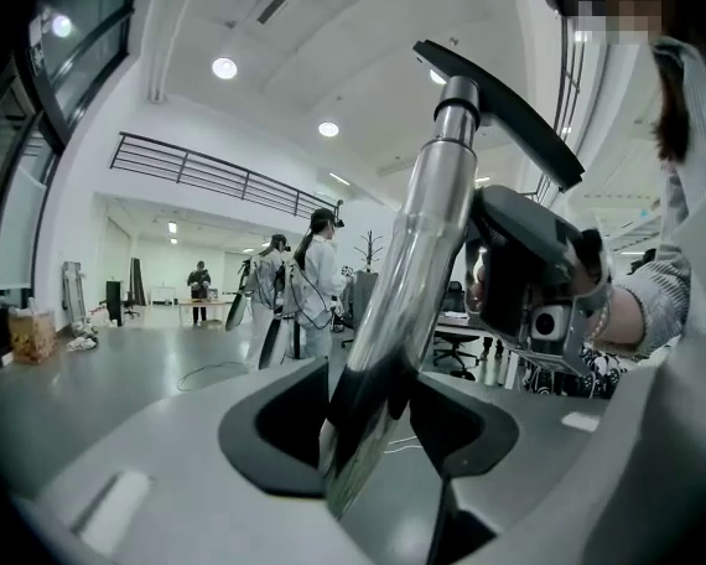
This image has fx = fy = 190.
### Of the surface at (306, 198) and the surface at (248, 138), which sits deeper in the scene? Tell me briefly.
The surface at (306, 198) is deeper.

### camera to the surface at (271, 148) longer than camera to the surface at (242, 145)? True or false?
true

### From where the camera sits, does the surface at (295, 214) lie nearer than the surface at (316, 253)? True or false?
false

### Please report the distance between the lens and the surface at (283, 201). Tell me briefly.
It's roughly 4.8 m from the lens.

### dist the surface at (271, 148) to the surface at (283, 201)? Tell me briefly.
Approximately 1.7 m.

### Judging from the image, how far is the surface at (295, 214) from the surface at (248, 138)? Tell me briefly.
roughly 2.5 m

